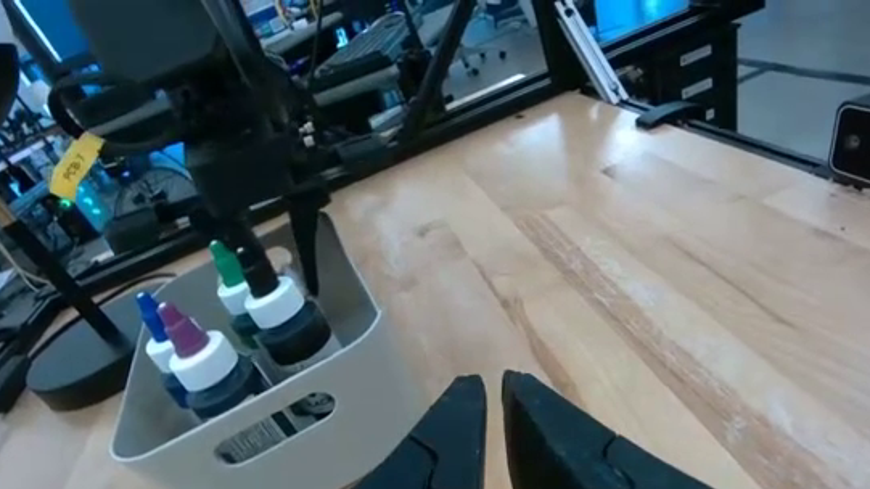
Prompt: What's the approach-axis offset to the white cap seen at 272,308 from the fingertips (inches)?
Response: about 5.7in

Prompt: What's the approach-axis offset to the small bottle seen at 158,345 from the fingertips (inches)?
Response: about 5.4in

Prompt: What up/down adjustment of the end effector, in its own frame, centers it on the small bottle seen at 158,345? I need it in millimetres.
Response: 56mm down

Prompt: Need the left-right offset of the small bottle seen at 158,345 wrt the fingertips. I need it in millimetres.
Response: 151mm left

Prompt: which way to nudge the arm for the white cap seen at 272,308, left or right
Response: left

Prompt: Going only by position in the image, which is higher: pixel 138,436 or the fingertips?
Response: the fingertips

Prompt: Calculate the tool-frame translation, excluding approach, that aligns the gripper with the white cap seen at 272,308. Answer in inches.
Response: 3.7in left and 1.6in down

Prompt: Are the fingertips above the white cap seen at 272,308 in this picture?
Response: no

